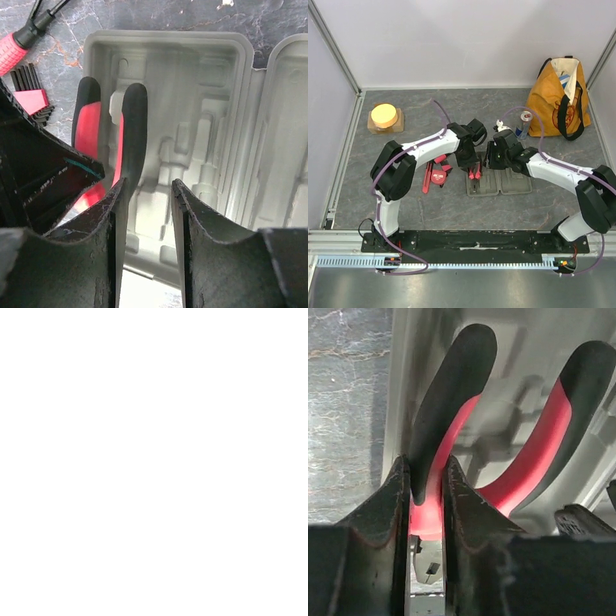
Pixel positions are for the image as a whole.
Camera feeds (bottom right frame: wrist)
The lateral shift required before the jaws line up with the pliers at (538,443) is 3.9cm right.
